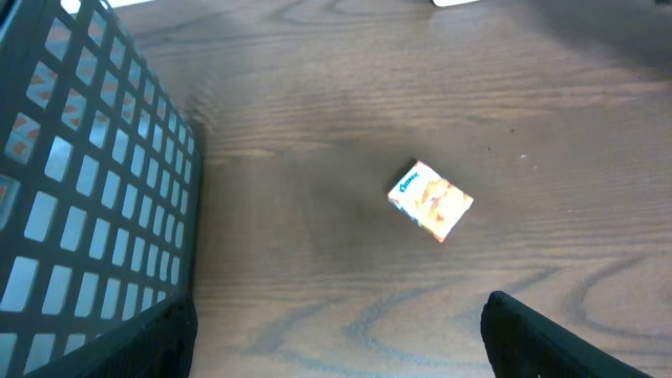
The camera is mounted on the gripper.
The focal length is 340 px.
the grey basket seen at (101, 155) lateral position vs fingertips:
left by 16.6 cm
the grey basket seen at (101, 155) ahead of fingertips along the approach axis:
15.3 cm
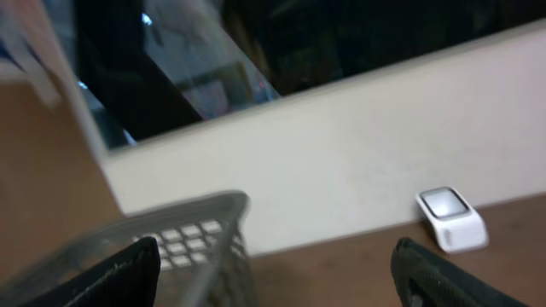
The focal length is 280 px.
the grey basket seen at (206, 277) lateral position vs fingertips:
left by 5.8 cm
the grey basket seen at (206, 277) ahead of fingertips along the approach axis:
9.4 cm
